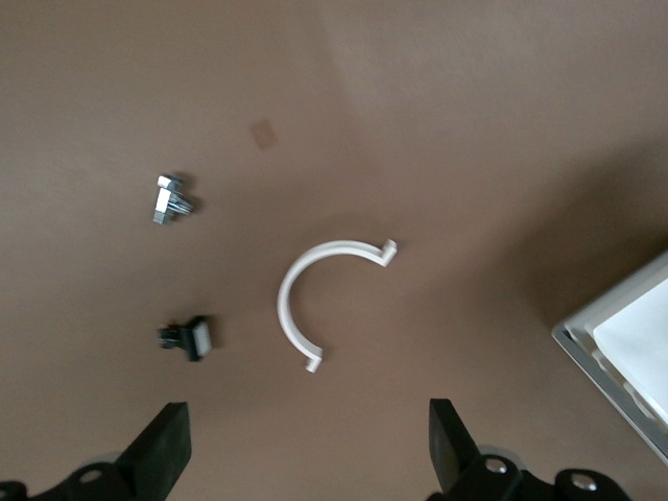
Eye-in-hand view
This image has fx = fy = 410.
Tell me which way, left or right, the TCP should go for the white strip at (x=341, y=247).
right
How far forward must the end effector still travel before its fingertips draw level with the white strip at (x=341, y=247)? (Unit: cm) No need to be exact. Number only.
32
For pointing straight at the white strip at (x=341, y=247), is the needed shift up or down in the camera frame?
up
